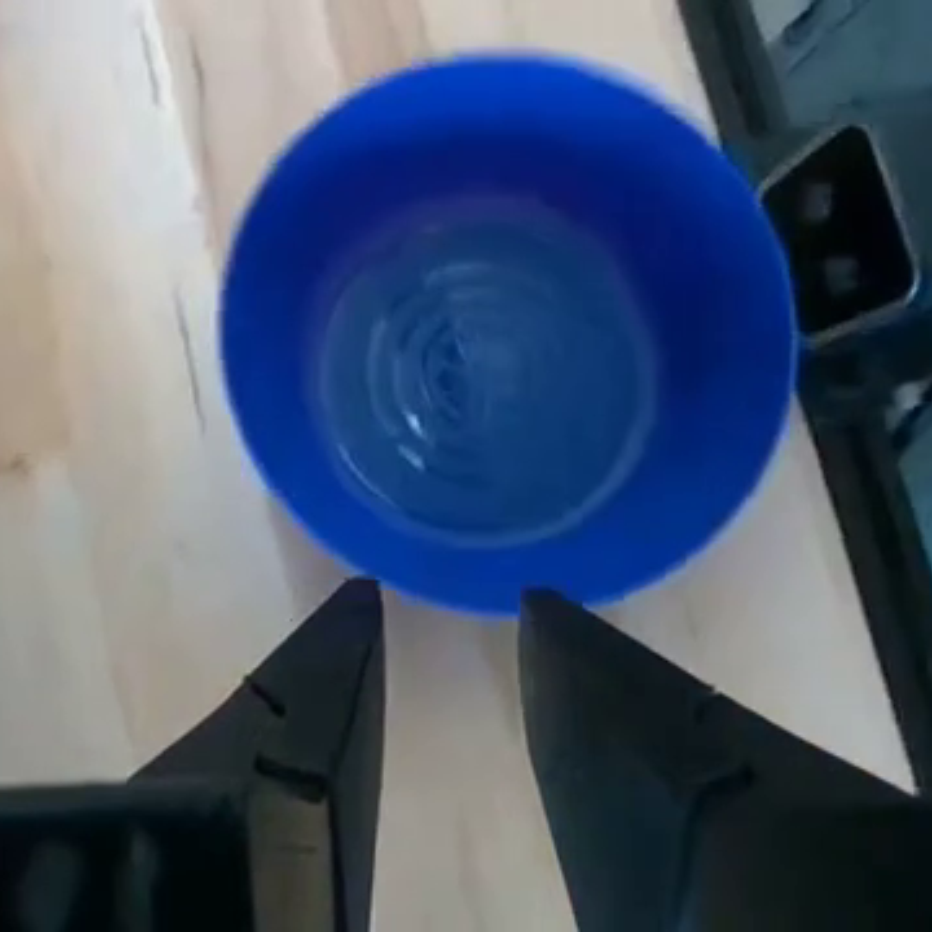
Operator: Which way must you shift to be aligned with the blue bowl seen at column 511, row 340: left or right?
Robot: right
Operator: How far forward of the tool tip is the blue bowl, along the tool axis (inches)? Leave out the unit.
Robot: 4.6
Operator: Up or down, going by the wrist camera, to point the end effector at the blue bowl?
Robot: up
